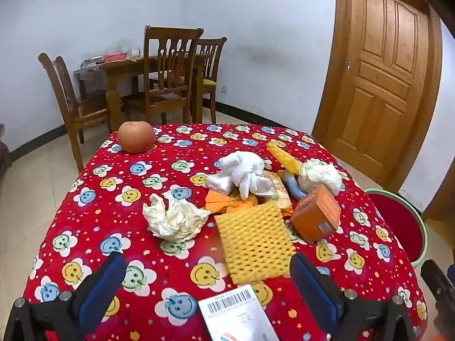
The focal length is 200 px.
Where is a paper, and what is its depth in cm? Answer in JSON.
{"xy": [179, 224], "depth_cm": 19.6}
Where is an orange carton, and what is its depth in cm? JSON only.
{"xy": [316, 215], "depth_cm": 19.3}
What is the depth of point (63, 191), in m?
1.09
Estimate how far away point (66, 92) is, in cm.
129.1
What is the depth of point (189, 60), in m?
1.06
